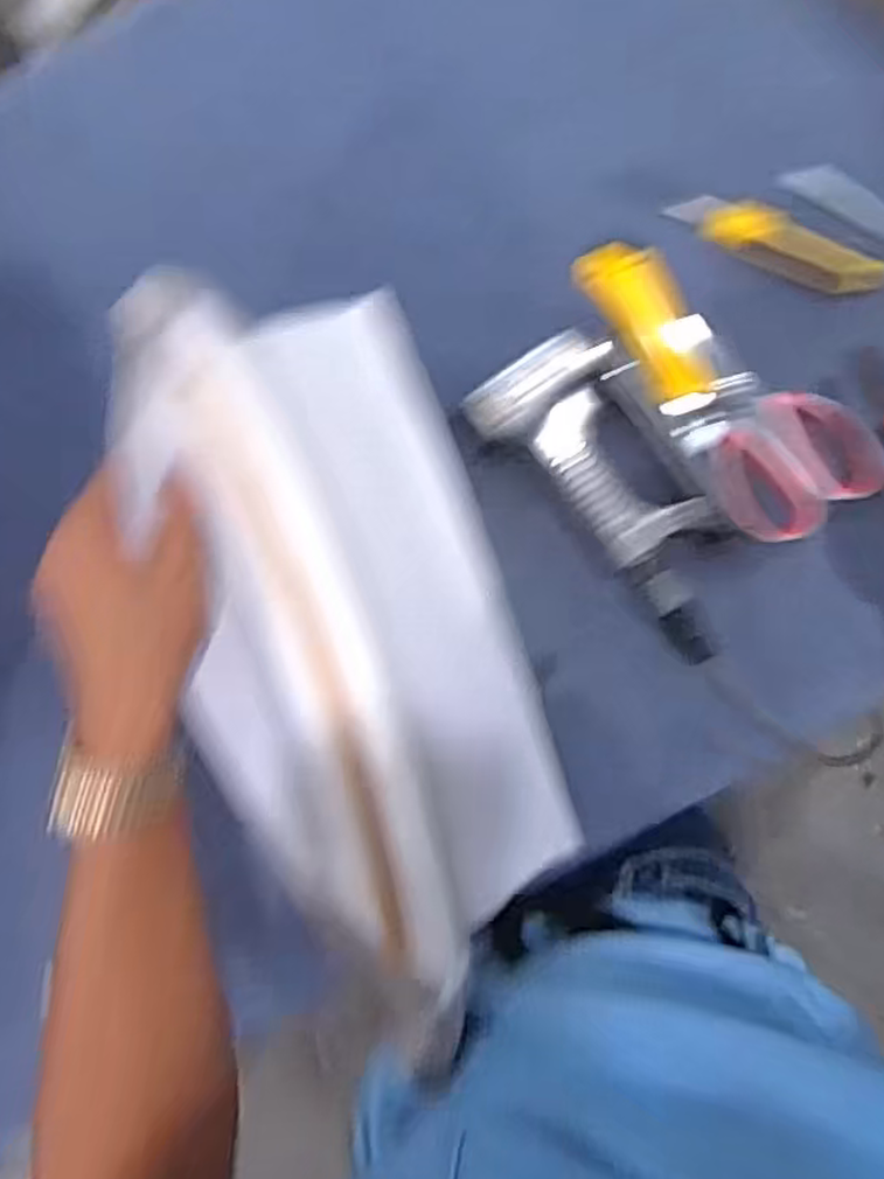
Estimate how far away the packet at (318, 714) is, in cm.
45.3
